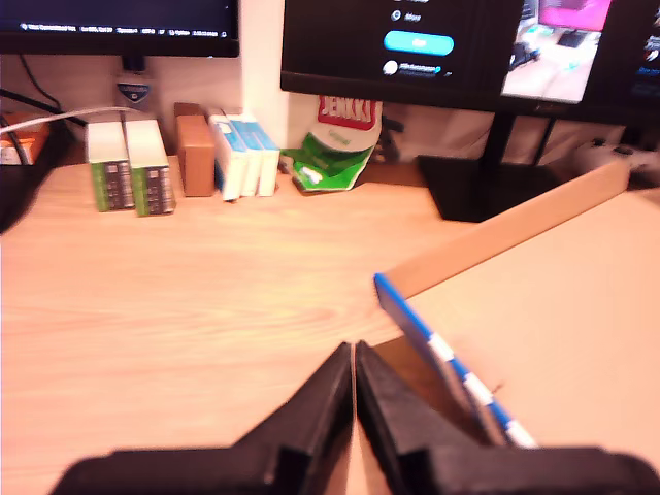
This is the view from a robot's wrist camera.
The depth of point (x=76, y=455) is 9.2 inches.
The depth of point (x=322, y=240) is 17.3 inches.
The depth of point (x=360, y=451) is 10.0 inches.
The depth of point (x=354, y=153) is 21.7 inches.
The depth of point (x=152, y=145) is 18.0 inches.
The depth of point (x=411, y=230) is 18.8 inches.
